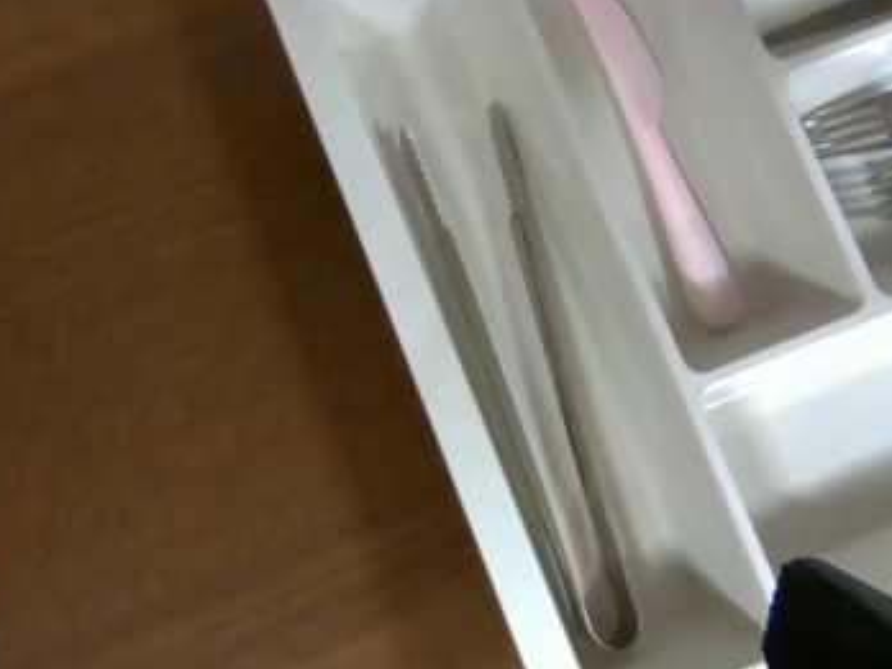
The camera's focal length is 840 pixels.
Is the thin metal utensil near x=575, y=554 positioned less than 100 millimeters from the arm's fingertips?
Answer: No
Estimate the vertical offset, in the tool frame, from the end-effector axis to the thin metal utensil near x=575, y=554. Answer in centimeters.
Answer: Move the gripper 16.6 centimeters down.
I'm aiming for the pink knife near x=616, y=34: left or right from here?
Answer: Looks like right.
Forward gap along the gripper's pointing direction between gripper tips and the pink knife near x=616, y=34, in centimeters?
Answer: The pink knife near x=616, y=34 is 31.8 centimeters ahead.
